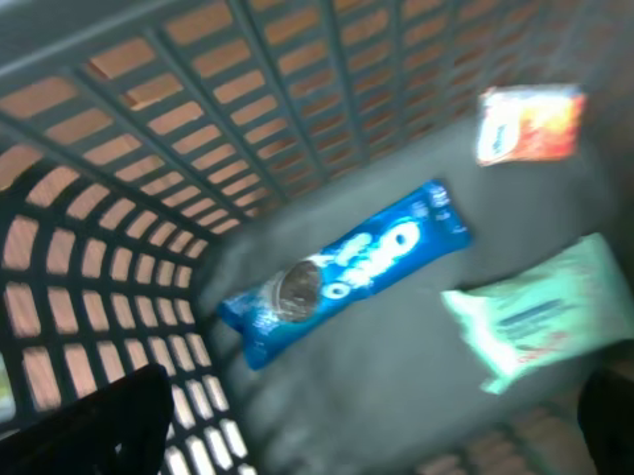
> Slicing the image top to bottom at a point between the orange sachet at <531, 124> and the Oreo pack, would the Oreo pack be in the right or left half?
left
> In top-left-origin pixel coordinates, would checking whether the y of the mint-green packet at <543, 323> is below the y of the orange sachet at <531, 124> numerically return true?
no
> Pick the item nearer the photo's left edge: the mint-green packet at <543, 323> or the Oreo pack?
the Oreo pack
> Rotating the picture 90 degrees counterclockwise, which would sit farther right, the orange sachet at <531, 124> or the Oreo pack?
the Oreo pack
